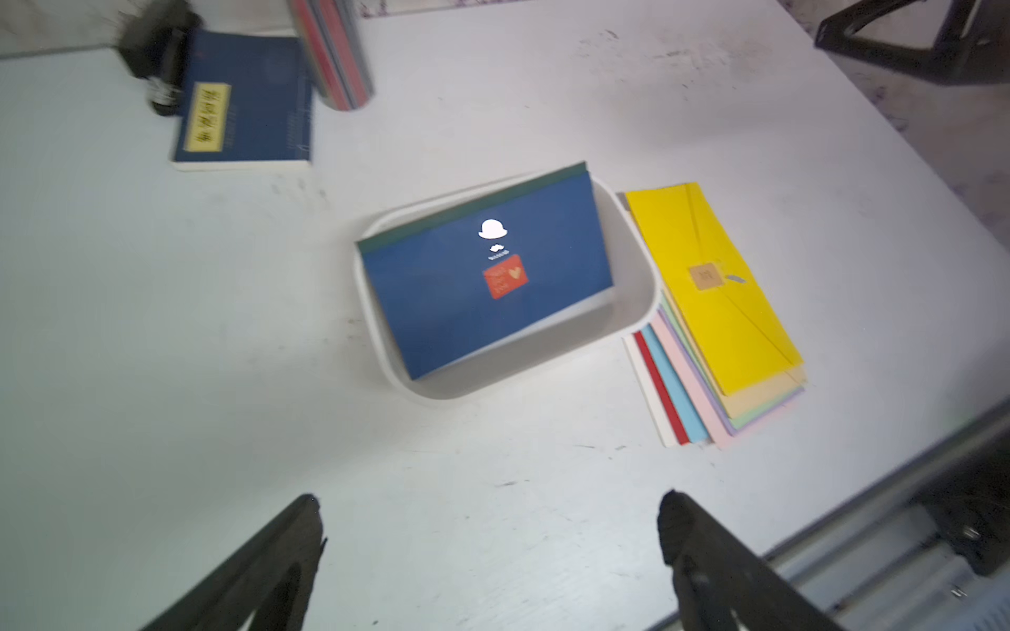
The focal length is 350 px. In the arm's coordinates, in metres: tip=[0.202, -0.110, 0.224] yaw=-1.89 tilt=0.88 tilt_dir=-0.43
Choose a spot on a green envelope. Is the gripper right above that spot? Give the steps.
Green envelope: at (751, 411)
Going straight down, the gripper lands at: (467, 484)
Gap right in the picture: about 0.276 m
Gap up in the picture: about 0.057 m
Picture right, in the arm's axes = (cos(yaw), sin(yaw)) = (cos(-1.89), sin(-1.89)) = (-0.314, -0.949)
Picture up, in the arm's axes = (-sin(yaw), cos(yaw)) = (0.949, -0.314)
Move = gap right * picture right + gap up * picture up = 0.276 * (-0.314, -0.949) + 0.057 * (0.949, -0.314) = (-0.033, -0.280) m
Goal = tip + move = (0.202, -0.110) + (-0.033, -0.280) = (0.169, -0.390) m
Length of the move = sqrt((-0.033)^2 + (-0.280)^2) = 0.282 m
Lined up (within 0.02 m)? 0.282 >= 0.02, so no
